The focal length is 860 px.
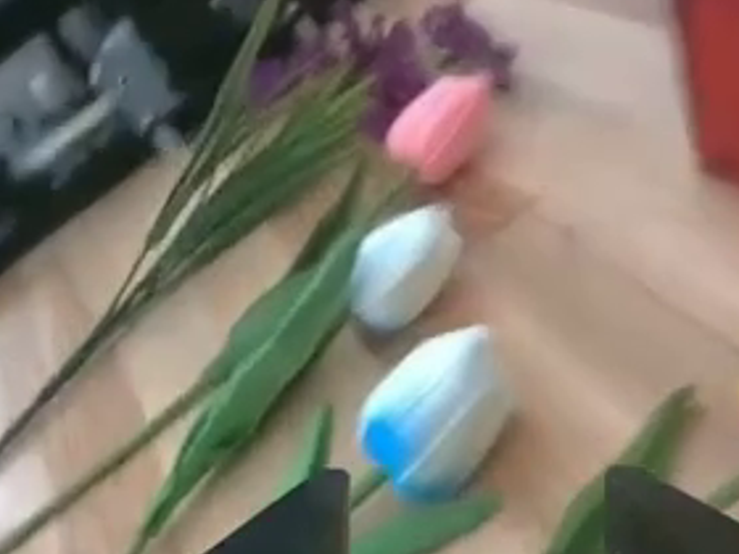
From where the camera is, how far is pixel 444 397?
0.223m

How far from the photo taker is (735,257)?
0.807 feet

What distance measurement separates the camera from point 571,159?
32.1 centimetres

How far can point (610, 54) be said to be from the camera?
36.0 centimetres

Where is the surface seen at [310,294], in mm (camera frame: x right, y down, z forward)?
(-19, 6, 286)

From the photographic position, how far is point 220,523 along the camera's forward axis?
27.4 cm

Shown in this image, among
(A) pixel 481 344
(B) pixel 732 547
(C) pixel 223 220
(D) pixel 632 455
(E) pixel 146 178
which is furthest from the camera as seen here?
(E) pixel 146 178

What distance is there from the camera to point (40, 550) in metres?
0.312

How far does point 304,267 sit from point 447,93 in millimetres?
89

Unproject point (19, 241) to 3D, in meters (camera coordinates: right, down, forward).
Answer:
(-0.215, -0.021, 0.536)

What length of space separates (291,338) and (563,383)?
0.095m

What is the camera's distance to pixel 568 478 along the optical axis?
8.61 inches

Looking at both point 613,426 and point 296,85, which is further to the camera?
point 296,85

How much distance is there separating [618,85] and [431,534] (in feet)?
0.662

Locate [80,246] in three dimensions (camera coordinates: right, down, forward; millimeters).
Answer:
(-166, -17, 503)

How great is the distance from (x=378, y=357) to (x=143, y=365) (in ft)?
0.416

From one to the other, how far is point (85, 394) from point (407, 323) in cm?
16.6

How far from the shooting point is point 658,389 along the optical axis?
22.5 centimetres

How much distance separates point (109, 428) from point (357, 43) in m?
0.221

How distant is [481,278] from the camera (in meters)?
0.297

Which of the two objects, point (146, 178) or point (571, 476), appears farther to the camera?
point (146, 178)

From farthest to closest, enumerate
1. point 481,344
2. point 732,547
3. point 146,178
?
point 146,178 > point 481,344 > point 732,547

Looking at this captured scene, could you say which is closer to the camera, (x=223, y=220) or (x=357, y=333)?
(x=357, y=333)
